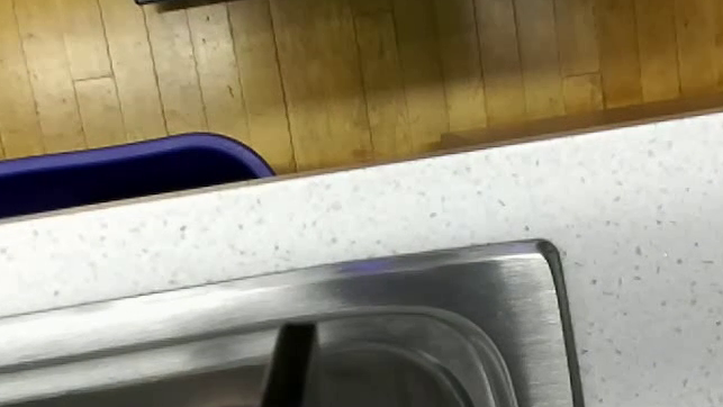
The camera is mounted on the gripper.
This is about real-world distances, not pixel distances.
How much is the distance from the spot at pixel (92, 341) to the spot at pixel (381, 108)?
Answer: 0.837 m
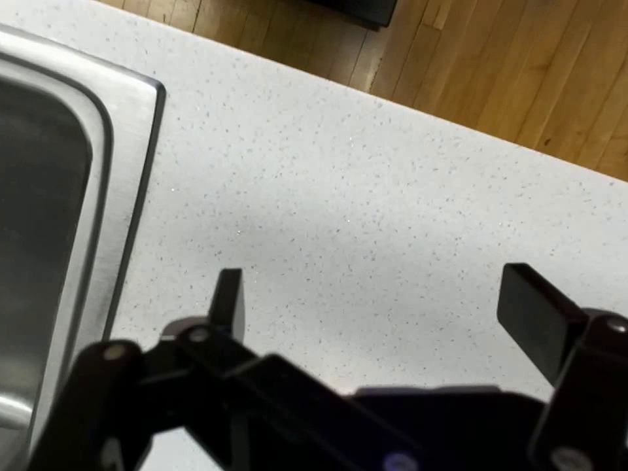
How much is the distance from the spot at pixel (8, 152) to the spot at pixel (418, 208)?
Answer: 0.425 m
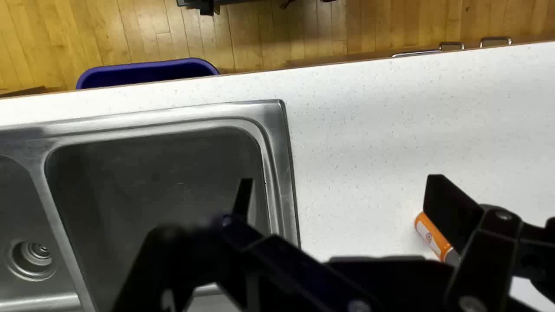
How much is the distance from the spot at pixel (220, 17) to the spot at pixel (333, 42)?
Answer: 0.434 m
